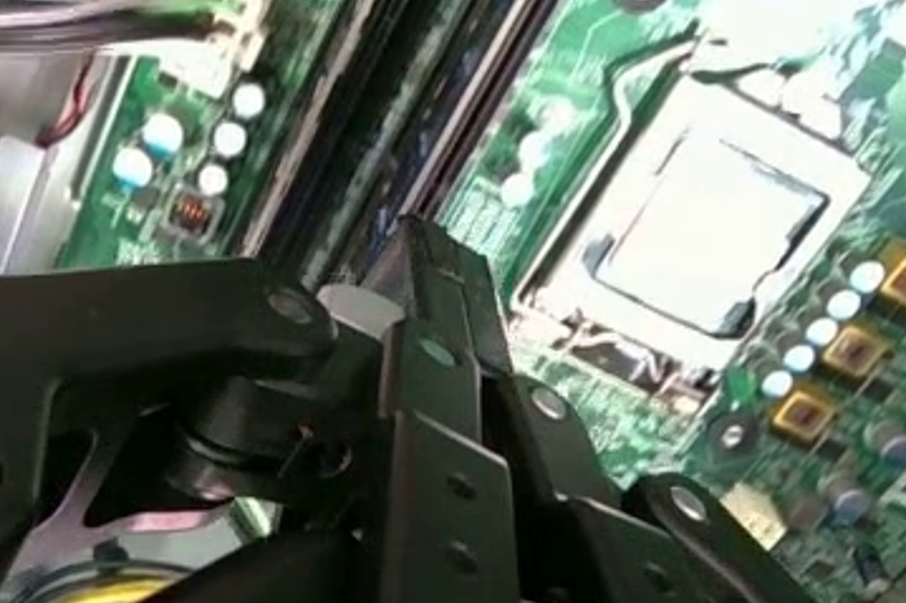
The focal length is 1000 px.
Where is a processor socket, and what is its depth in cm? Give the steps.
Position in the image: (700, 218)
Endpoints: (619, 337), (775, 117)
Apparent size = √((775 − 619)² + (337 − 117)²) = 270 px
True size ≈ 5.4 cm
Distance from the camera = focal length × true size ÷ apparent size = 1000 × 5.4 ÷ 270 = 20.0 cm
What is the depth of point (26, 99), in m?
0.22
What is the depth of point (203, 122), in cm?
20.1
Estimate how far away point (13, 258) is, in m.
0.23
